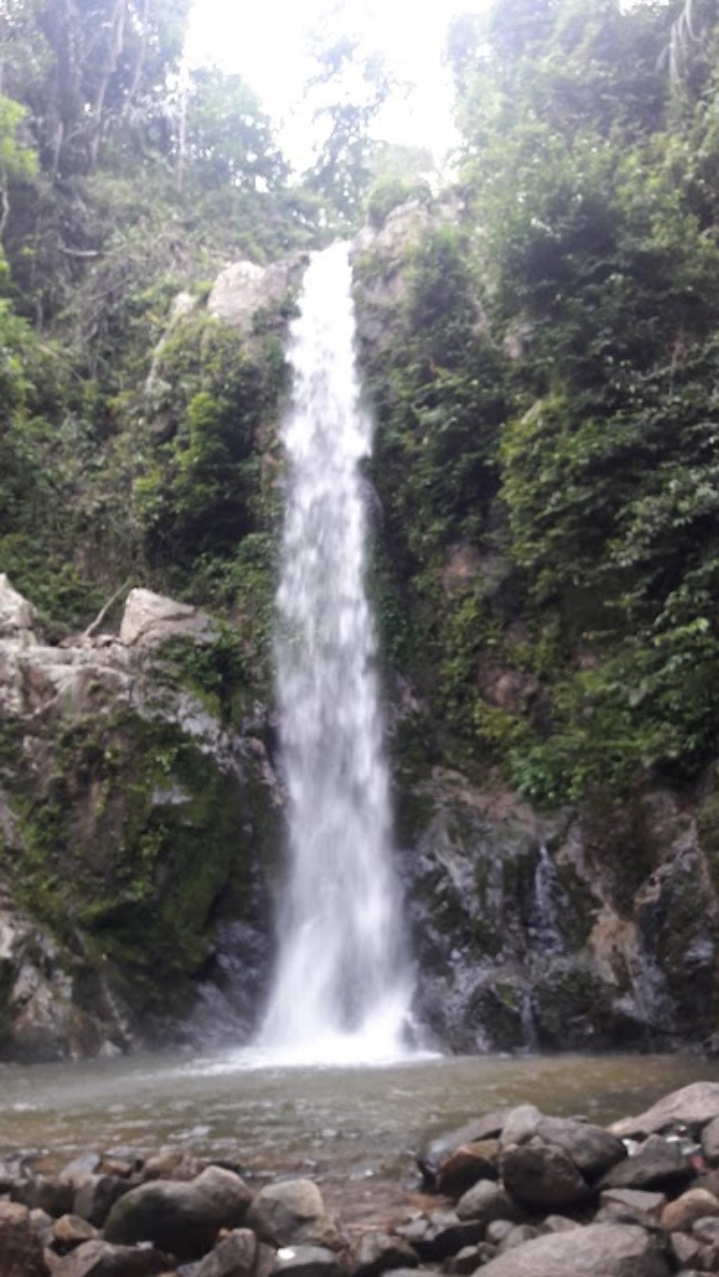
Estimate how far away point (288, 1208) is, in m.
4.28
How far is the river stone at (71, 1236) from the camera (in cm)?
423.4
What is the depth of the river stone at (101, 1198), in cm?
449.6
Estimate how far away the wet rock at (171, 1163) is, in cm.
485.9
